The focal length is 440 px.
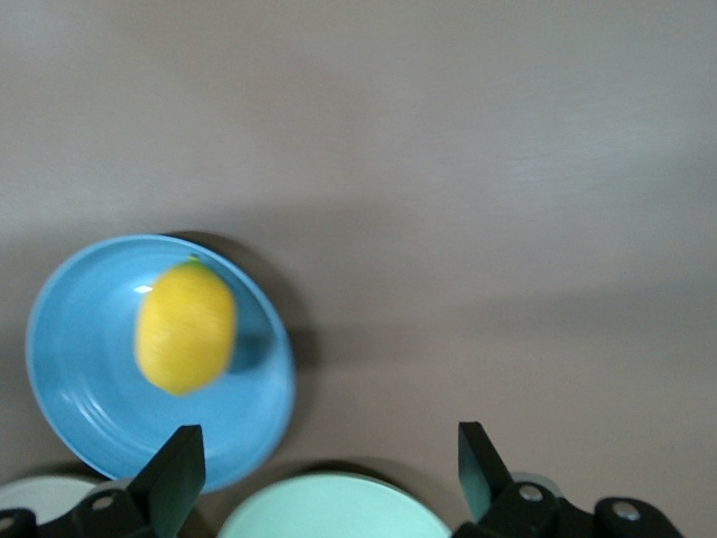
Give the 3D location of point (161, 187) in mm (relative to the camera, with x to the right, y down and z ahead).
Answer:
(-144, -60, 312)

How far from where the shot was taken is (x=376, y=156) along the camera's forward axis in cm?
29.5

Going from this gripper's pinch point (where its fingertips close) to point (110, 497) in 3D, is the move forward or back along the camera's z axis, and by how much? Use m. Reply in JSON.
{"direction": "back", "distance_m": 0.059}

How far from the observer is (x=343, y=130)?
0.294 meters

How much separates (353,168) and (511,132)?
0.107 meters

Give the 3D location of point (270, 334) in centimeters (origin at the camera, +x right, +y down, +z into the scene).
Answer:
(-6.6, 4.7, 31.7)

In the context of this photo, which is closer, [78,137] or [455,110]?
[455,110]

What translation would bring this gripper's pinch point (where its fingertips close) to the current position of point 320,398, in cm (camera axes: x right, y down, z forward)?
(-2.0, 3.8, 17.0)

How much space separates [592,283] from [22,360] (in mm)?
442

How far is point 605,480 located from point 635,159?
0.773 feet

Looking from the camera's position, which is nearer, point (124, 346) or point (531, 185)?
point (531, 185)

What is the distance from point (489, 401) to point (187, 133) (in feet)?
0.956

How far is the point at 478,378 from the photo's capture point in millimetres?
319

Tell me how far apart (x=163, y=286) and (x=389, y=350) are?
0.161m

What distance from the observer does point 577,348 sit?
307mm

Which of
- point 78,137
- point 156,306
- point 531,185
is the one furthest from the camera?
point 78,137

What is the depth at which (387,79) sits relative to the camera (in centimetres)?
28.5

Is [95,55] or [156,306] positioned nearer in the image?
[156,306]

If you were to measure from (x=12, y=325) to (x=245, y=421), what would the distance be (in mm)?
204

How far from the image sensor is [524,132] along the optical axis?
283mm

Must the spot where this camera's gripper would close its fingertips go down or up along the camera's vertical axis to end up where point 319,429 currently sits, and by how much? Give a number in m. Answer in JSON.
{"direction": "down", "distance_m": 0.065}

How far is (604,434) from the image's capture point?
1.044 feet

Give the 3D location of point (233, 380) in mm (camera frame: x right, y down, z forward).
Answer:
(-98, 84, 331)

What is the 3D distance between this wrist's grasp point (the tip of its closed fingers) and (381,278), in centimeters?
15.9

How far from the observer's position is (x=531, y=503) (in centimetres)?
10.0

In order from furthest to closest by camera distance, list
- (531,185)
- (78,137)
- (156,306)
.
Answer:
(78,137)
(531,185)
(156,306)

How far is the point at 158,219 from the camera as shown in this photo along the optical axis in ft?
1.040
